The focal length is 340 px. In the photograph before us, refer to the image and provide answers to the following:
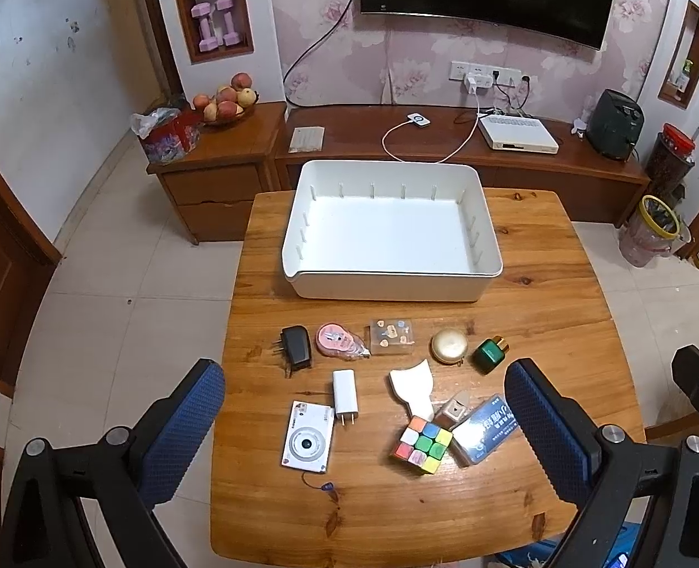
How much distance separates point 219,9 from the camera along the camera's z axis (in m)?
0.91

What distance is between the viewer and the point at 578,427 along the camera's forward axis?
67 millimetres

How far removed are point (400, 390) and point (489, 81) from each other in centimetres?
137.0

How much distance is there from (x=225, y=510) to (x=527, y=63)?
5.624 feet

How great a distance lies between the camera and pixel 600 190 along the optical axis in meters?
1.20

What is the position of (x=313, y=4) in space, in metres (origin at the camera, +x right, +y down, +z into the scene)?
(-0.150, -1.045, 0.963)

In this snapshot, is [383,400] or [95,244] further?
[95,244]

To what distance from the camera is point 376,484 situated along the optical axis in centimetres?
36.6

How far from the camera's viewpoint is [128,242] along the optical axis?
1.46 meters

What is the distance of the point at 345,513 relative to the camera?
0.35m

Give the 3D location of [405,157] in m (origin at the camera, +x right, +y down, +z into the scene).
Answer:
(0.197, -0.449, 1.142)

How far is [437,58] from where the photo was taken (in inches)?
45.09

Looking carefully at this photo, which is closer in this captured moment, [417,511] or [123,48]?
[417,511]

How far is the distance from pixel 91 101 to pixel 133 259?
1235 millimetres

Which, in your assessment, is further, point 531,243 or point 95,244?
point 95,244

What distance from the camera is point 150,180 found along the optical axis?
5.649 ft

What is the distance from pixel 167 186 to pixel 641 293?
2085mm

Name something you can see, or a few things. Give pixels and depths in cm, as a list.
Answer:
- white bin (305,249): 56.2 cm
- black plug (297,348): 44.7 cm
- white charger (345,392): 39.2 cm
- small beige block (451,409): 36.0 cm
- blue card case (486,430): 36.4 cm
- puzzle cube (420,445): 34.5 cm
